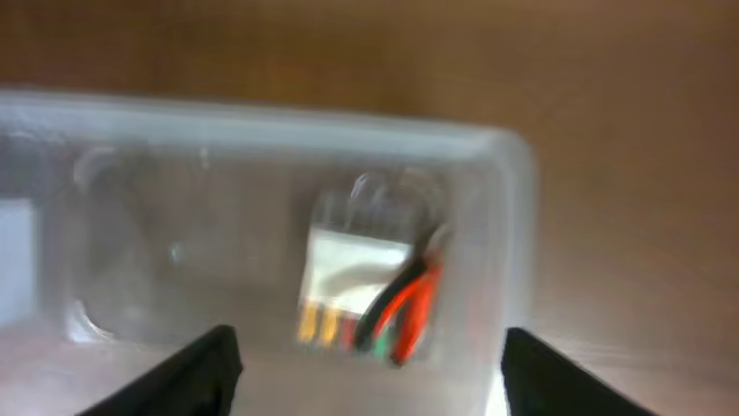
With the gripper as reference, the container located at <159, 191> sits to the left.
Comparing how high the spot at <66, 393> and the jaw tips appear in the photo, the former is lower.
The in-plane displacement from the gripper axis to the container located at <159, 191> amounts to 15.4 centimetres to the left and 3.3 centimetres down.
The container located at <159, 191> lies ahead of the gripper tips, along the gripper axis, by 18.3 centimetres.
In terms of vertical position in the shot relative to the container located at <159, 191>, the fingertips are further down.
